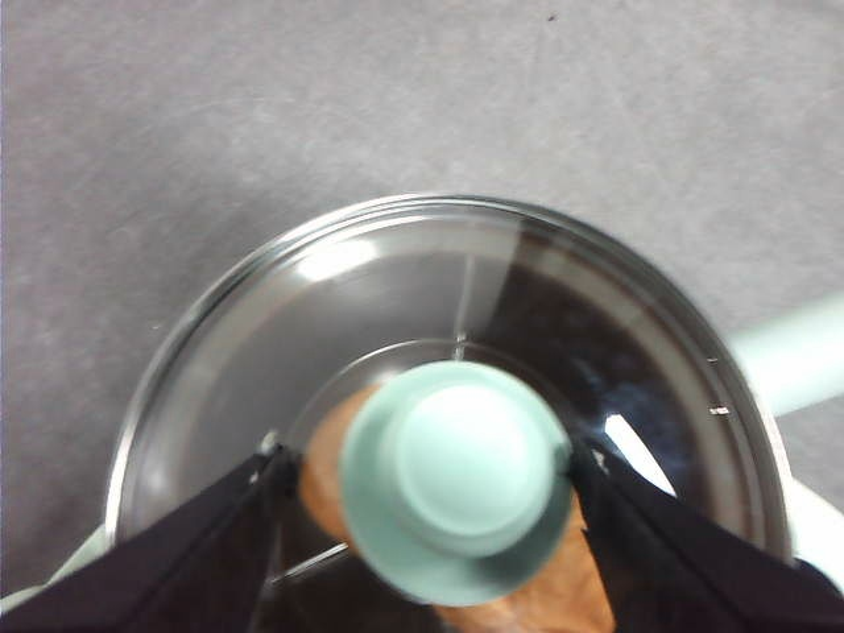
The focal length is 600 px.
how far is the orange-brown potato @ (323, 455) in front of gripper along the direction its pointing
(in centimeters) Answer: 3.8 cm
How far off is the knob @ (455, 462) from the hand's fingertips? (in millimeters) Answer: 17 mm
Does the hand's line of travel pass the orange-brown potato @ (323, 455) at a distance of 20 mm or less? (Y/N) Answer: N
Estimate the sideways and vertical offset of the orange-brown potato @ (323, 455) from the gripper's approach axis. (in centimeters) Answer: 3.1 cm to the left, then 2.4 cm down
